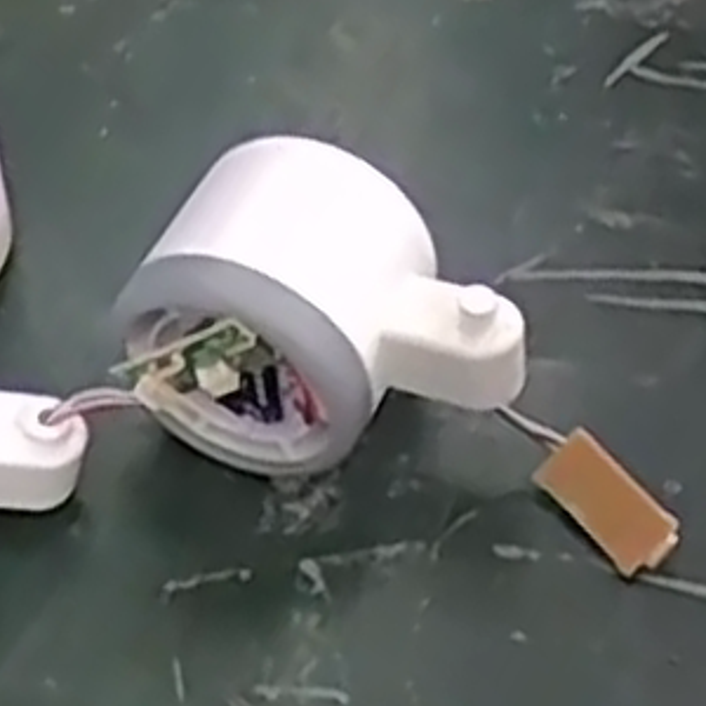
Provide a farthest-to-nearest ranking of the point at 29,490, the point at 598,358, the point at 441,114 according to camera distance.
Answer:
the point at 441,114, the point at 598,358, the point at 29,490

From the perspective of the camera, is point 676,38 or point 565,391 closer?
point 565,391

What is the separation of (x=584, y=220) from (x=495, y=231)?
0.024m

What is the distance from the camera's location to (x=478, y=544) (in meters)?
0.328

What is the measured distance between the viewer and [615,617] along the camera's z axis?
1.041 ft

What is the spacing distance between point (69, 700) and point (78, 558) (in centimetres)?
3.3

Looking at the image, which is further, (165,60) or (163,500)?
(165,60)

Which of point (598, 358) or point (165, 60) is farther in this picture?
point (165, 60)

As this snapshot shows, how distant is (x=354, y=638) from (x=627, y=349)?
10.1 centimetres

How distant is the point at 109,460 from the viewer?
33.8 cm

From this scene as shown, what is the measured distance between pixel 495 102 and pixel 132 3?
117mm

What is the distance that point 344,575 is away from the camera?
0.324 metres

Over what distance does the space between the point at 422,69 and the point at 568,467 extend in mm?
141

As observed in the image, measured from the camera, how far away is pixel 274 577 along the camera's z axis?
0.325 meters

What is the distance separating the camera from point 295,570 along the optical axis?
32.5cm

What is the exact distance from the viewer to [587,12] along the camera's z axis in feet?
1.446

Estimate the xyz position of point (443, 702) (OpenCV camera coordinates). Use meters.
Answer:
(0.018, 0.070, 0.306)

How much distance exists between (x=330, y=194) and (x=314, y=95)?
10.1cm

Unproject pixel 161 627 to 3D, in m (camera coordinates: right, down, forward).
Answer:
(-0.040, 0.058, 0.317)

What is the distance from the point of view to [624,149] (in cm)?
40.3

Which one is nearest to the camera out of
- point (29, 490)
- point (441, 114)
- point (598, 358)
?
point (29, 490)

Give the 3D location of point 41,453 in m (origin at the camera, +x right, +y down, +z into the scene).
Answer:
(-0.065, 0.021, 0.313)

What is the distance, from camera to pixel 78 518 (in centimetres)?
33.2
